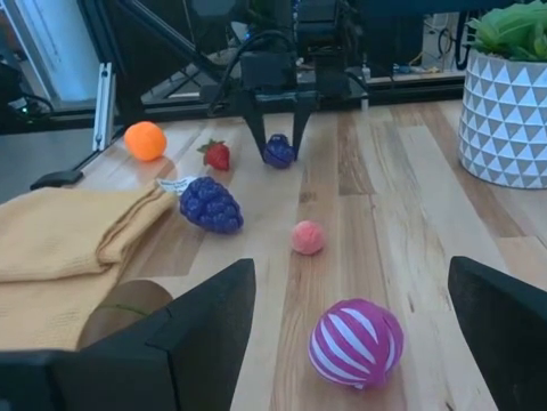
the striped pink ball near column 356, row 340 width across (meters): 0.048
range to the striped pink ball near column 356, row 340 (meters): 0.195
